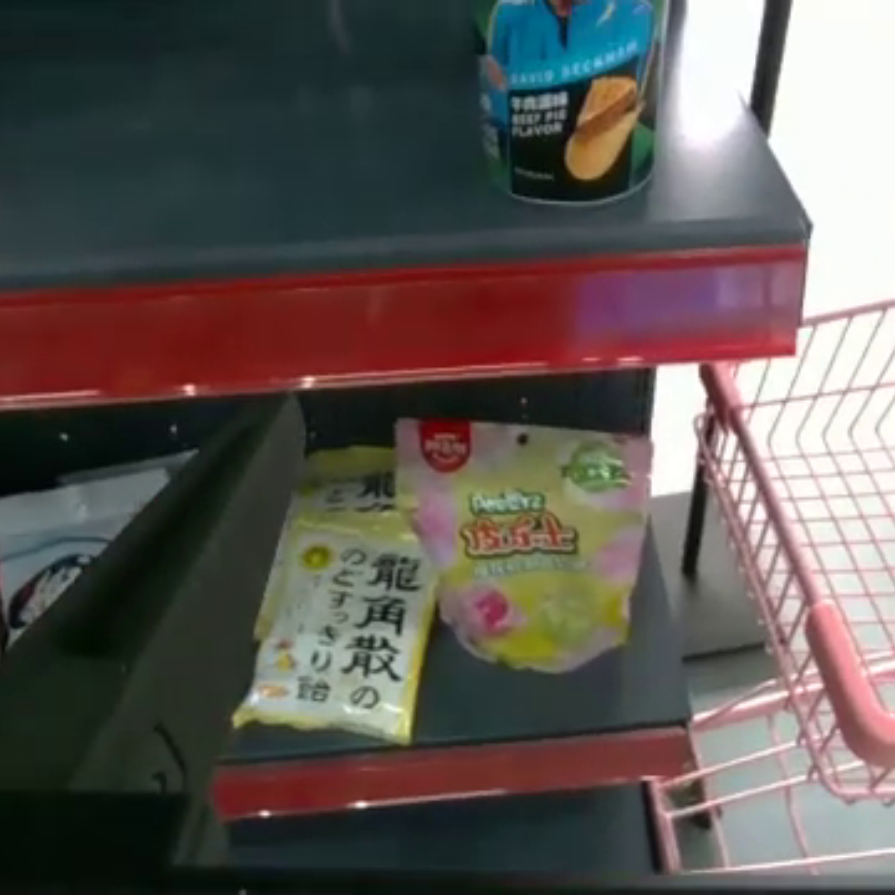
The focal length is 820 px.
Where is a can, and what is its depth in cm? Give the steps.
Position in the image: (570, 50)
Endpoints: (481, 101), (657, 101)
Span in the image = 657 - 481 = 176 px
True span: about 6.0 cm
Depth = focal length * true span / span in the image = 820 * 6.0 / 176 = 28.0 cm
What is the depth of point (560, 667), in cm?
62.5
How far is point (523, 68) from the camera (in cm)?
26.2
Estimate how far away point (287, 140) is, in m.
0.342
